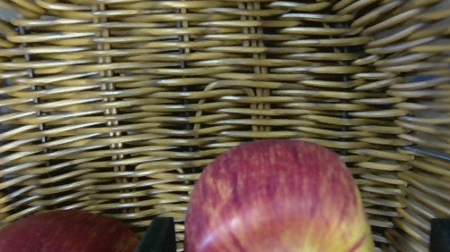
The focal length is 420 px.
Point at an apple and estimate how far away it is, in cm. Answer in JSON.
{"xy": [279, 236], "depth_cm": 12.9}
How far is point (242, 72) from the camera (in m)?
0.193
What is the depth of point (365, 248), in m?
0.137
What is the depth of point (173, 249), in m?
0.140
